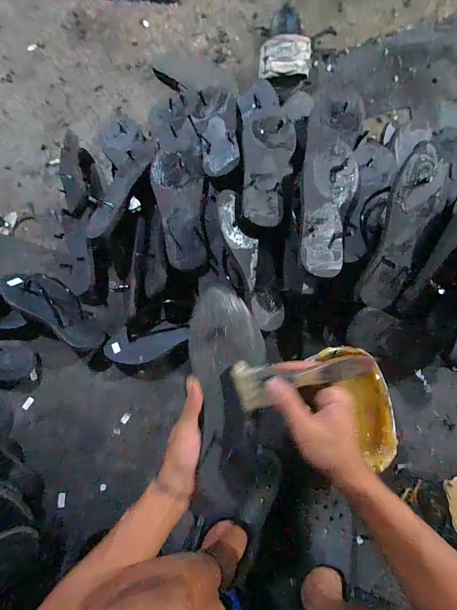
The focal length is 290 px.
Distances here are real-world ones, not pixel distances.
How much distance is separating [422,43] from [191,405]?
1.01 metres

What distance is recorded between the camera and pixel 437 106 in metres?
0.69

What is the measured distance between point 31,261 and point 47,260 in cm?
3.5

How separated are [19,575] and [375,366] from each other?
65.0 centimetres

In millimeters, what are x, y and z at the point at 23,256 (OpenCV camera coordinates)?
(-464, -104, 677)

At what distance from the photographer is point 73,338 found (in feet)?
1.86

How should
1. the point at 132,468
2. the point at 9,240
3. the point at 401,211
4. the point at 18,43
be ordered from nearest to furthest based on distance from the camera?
the point at 401,211, the point at 132,468, the point at 9,240, the point at 18,43

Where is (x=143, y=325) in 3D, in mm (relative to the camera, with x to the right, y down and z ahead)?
(-164, 44, 556)

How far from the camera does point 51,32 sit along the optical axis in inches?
33.83

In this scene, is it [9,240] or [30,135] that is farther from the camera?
[30,135]

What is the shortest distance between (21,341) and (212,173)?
1.633ft

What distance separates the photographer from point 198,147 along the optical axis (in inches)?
21.64

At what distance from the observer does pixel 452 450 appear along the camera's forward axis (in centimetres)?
46.9

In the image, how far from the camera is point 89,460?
0.53m

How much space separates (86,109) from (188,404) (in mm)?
828

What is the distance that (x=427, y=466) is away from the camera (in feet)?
1.53

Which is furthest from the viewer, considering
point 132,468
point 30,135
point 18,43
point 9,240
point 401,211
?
point 18,43

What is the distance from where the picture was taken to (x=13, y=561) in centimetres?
41.7

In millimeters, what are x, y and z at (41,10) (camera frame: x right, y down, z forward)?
(-513, -802, 885)

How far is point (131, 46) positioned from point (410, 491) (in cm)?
122.1

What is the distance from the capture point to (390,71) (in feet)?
2.37

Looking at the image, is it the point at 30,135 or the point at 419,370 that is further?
the point at 30,135

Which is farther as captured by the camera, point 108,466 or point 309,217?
point 108,466
